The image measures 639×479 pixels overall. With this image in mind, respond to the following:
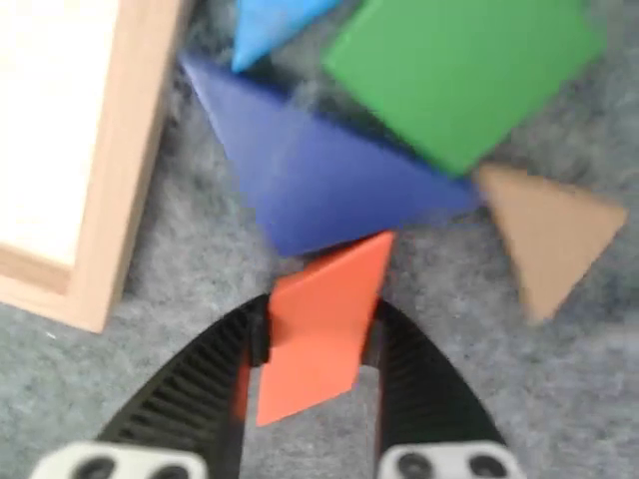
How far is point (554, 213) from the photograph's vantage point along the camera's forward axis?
0.09m

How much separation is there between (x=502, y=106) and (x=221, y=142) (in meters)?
0.05

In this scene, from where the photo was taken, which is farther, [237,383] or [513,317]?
[513,317]

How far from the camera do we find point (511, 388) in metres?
0.13

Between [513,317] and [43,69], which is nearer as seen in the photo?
[43,69]

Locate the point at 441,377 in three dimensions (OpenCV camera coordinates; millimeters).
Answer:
(26, 30, 93)

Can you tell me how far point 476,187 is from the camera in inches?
3.70

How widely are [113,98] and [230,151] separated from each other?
2.3 cm

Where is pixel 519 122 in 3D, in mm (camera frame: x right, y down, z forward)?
(37, -20, 83)

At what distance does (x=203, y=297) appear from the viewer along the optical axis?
0.12 m

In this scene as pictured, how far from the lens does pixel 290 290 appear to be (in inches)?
4.08

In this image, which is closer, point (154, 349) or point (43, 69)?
point (43, 69)

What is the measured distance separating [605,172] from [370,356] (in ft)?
0.22

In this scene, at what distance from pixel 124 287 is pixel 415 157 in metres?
0.08

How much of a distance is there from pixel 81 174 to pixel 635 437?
16.9 centimetres

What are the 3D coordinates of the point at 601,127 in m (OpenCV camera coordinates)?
(0.057, -0.021, 0.090)

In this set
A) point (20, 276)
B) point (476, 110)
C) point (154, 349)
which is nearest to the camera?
point (476, 110)

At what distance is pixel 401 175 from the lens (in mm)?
91

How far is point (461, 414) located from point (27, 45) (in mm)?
108

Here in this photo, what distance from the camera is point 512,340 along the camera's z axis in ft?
0.39

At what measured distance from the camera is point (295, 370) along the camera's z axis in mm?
117

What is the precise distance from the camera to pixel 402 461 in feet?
0.24

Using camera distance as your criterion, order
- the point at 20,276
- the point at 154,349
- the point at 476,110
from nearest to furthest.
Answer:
the point at 476,110, the point at 20,276, the point at 154,349
